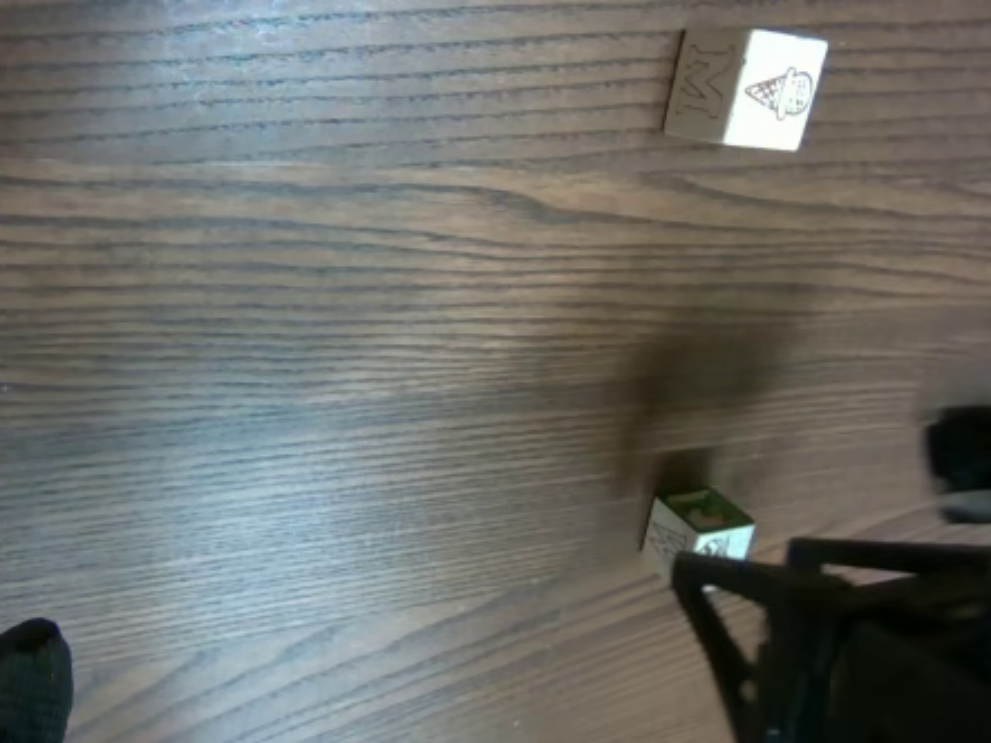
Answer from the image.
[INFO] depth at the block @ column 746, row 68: 0.20 meters
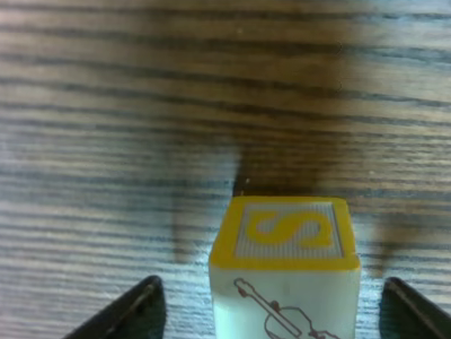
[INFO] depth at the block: 0.07 meters
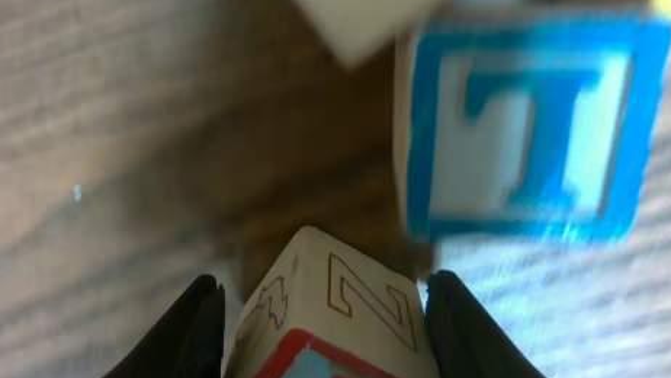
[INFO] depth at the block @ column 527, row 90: 0.06 meters
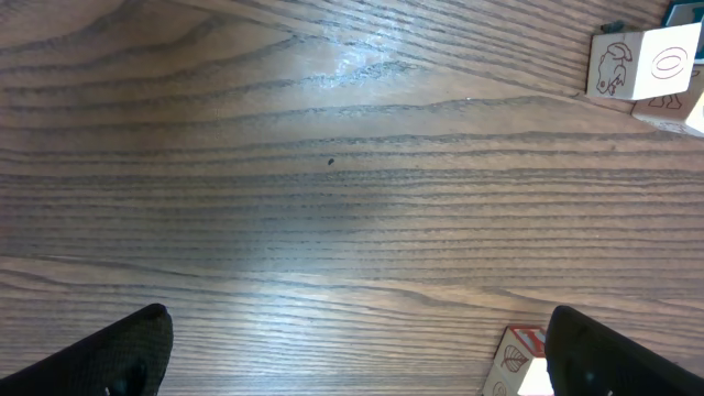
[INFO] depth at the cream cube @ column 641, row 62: 0.16 meters
